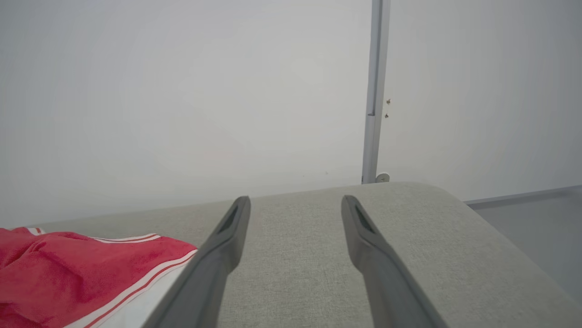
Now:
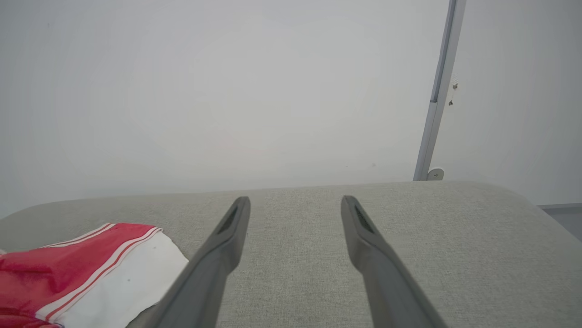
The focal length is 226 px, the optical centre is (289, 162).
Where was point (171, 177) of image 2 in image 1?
[131, 198]
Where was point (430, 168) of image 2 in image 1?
[377, 173]
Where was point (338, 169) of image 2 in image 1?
[294, 179]
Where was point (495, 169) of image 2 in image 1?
[432, 171]
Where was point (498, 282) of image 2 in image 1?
[412, 259]
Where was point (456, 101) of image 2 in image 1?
[390, 114]
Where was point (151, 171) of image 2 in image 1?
[110, 193]
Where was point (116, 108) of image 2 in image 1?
[72, 131]
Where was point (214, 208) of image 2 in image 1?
[172, 222]
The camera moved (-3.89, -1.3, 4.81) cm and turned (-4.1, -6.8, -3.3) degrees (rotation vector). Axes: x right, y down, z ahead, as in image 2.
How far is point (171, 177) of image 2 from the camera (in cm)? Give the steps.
In image 1: (131, 198)
Lens distortion: small
With the camera's turn undone = (131, 198) rotated by (4.1, 6.8, 3.3) degrees = (168, 172)
Disparity in y = 172 - 177 = -5 px, too small to triangulate
Depth: about 61.3 cm
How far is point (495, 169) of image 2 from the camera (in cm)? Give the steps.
In image 1: (432, 171)
Lens distortion: too large to triangulate
Depth: about 64.3 cm
